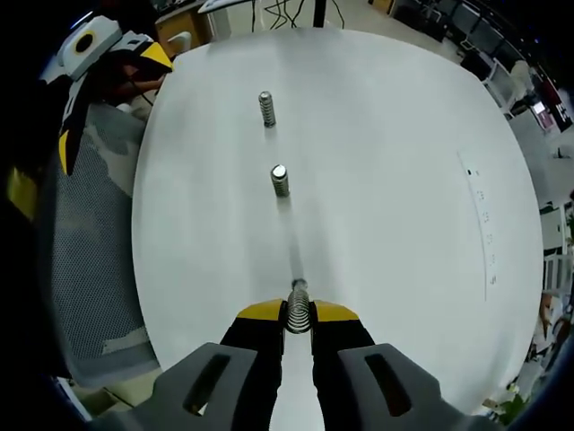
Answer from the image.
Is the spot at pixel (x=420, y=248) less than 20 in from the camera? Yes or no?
Yes
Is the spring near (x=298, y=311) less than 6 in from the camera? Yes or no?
Yes
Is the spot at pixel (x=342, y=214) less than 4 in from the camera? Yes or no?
No
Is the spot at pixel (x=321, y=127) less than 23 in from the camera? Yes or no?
Yes
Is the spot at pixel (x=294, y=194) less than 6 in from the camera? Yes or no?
No
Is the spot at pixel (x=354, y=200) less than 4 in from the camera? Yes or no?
No
